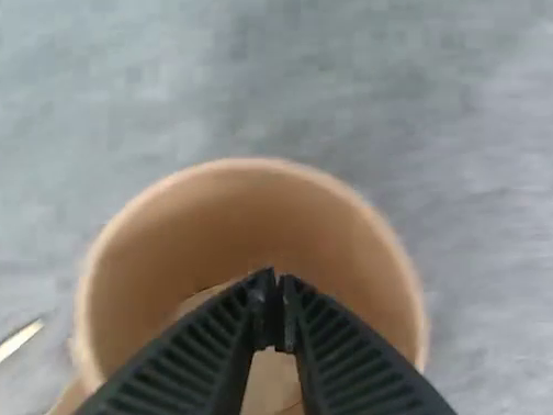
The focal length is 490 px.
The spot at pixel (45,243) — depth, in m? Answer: 0.205
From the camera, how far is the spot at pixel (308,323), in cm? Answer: 11.0
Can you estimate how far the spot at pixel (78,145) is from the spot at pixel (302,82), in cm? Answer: 8.8
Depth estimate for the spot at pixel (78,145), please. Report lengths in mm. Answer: 194
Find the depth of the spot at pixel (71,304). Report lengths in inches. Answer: 8.3
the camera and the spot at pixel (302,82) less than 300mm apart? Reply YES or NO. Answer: YES.
